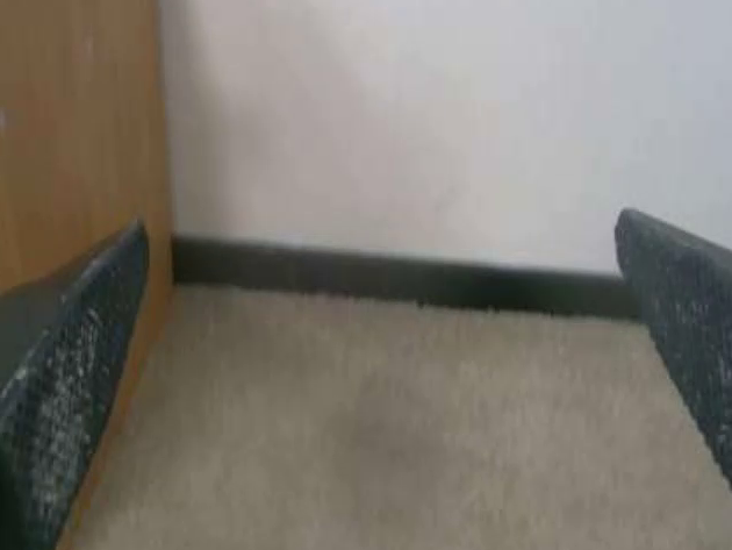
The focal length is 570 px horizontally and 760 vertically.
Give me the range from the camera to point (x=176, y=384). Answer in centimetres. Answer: Looks like 63.2 cm.
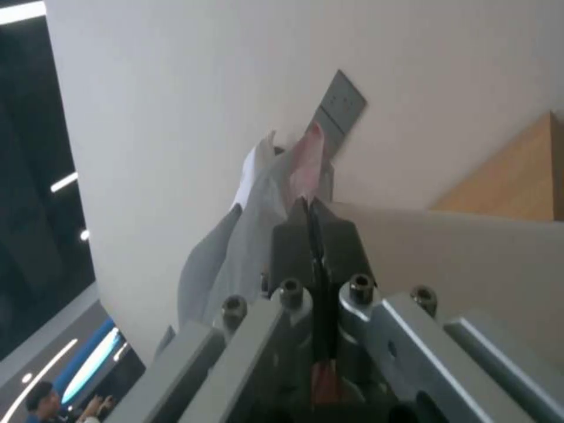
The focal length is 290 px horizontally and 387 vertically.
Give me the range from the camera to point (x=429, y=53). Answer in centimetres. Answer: Looks like 54.0 cm.
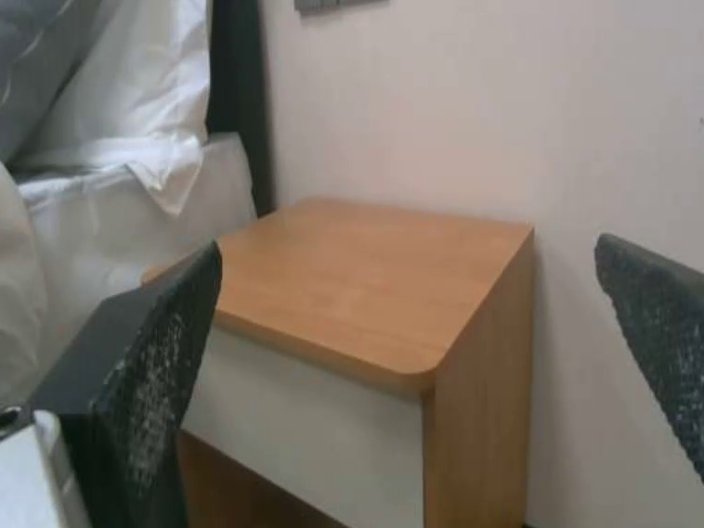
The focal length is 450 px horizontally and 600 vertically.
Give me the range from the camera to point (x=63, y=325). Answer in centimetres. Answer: Looks like 55.1 cm.
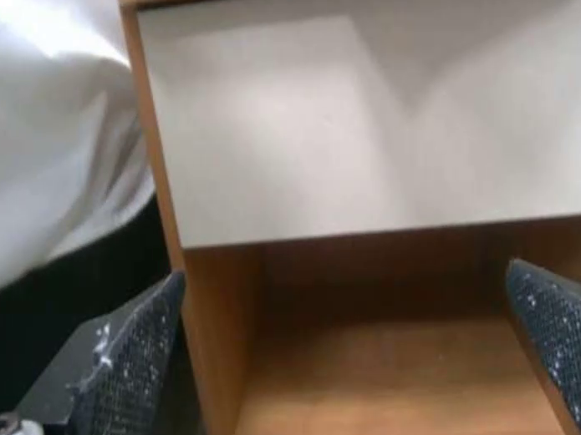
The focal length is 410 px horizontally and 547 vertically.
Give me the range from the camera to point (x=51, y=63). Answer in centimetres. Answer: Looks like 31.9 cm.
